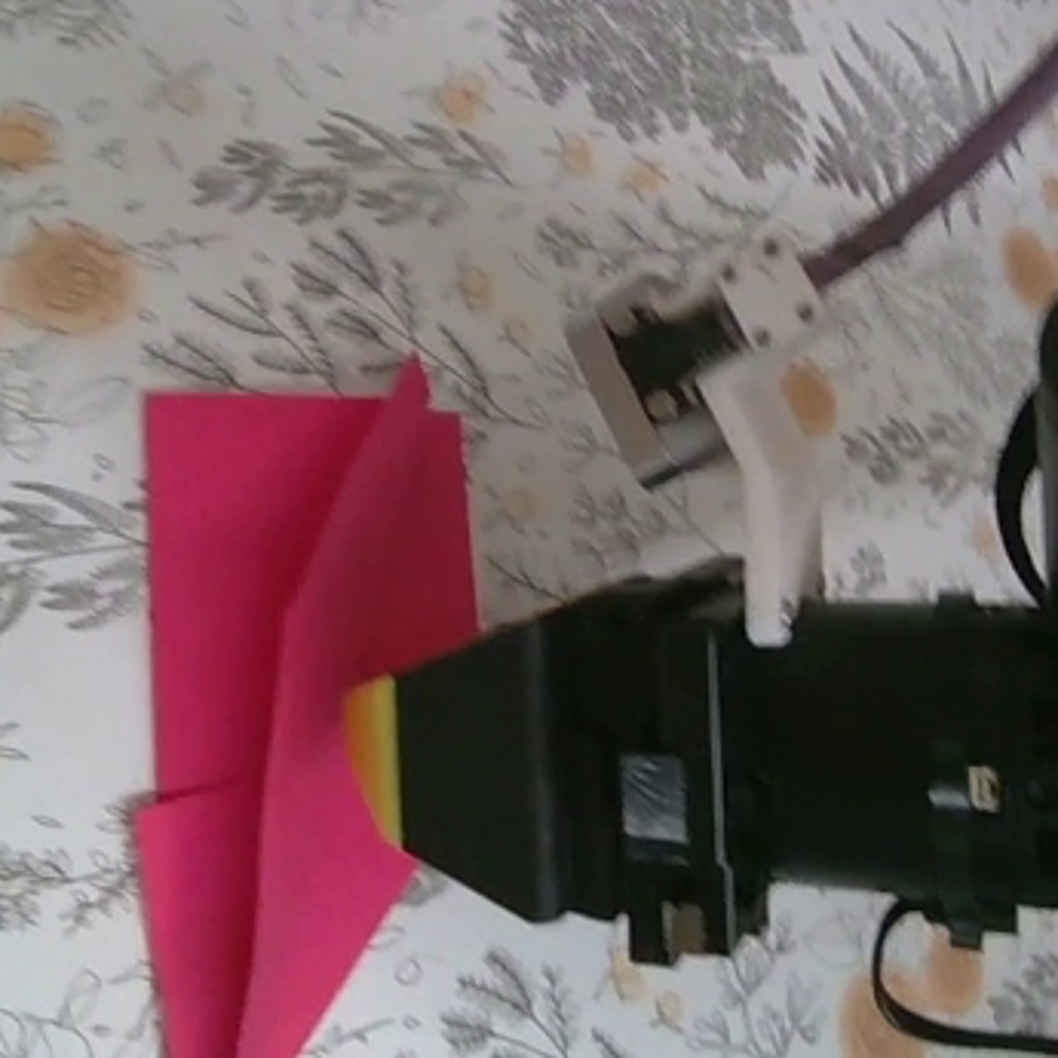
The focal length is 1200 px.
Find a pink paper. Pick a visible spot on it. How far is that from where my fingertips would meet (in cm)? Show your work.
Where the fingertips would meet: at (551, 850), depth ≈ 9.4 cm
Pink paper: at (311, 525), depth ≈ 31.5 cm
Forward = object depth - fingertip depth = 31.5 - 9.4 = 22.1 cm
Right of the fingertips ≈ -5.9 cm
Down from the fingertips ≈ -0.5 cm
Total distance = sqrt(forward^2 + right^2 + down^2) = sqrt(22.1^2 + (-5.9)^2 + (-0.5)^2) = 22.9 cm
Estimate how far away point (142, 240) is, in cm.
31.1
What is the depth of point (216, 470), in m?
0.305
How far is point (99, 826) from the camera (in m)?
0.269
